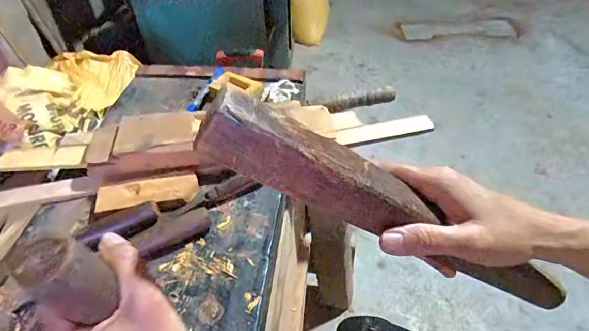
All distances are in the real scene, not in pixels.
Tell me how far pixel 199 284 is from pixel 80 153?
338 mm

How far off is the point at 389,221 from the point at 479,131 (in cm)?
163.4

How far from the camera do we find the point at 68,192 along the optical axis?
633 mm

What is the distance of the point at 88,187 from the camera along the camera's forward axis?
2.068ft

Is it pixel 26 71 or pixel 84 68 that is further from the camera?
pixel 84 68

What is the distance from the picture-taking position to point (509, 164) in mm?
1564

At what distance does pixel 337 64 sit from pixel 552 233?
6.641ft

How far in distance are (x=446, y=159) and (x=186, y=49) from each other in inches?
53.13

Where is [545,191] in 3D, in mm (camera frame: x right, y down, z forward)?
(909, 94, 1482)

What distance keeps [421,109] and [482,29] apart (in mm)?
825

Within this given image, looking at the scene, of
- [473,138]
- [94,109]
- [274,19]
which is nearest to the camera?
[94,109]

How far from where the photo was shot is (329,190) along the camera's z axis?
26.1cm

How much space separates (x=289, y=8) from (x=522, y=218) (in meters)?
1.74

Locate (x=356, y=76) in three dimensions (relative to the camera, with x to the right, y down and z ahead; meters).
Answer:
(0.317, -0.458, 2.059)

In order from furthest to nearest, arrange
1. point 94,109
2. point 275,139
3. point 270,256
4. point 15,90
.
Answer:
point 94,109, point 15,90, point 270,256, point 275,139

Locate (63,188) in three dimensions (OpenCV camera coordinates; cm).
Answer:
(-38.4, 3.8, 64.0)

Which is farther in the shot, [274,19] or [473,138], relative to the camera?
[274,19]

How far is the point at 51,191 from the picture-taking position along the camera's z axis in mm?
642

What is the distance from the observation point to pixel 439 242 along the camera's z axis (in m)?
0.27

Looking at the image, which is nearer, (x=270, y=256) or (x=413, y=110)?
(x=270, y=256)

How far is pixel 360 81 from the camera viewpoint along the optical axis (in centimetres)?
208.6

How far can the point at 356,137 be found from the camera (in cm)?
69.6

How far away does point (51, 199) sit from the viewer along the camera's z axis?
0.64 m
